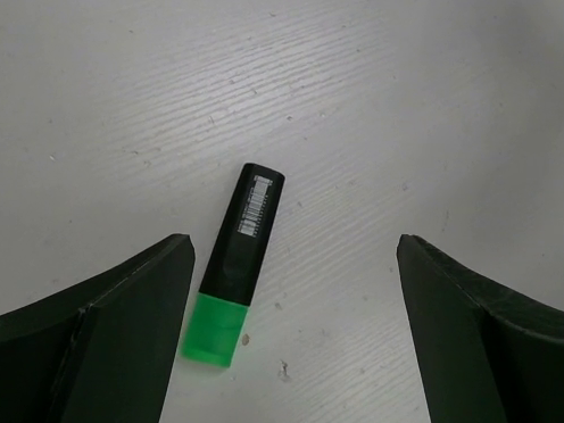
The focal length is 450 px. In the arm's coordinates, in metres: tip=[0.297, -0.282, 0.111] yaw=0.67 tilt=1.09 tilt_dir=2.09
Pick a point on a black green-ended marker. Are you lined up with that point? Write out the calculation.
Black green-ended marker: at (235, 257)
Where the gripper would land if it went straight down: (255, 256)
Gap right in the picture ~ -0.010 m
Gap up in the picture ~ -0.001 m
Picture right, in the arm's axes = (cos(yaw), sin(yaw)) = (cos(0.67), sin(0.67)) = (0.784, 0.621)
Picture up, in the arm's axes = (-sin(yaw), cos(yaw)) = (-0.621, 0.784)
Move = gap right * picture right + gap up * picture up = -0.010 * (0.784, 0.621) + (-0.001) * (-0.621, 0.784) = (-0.007, -0.007) m
Target = tip + move = (0.297, -0.282) + (-0.007, -0.007) = (0.290, -0.289) m
Length of the move = sqrt((-0.007)**2 + (-0.007)**2) = 0.010 m
Lined up (within 0.02 m)? 0.010 < 0.02, so yes
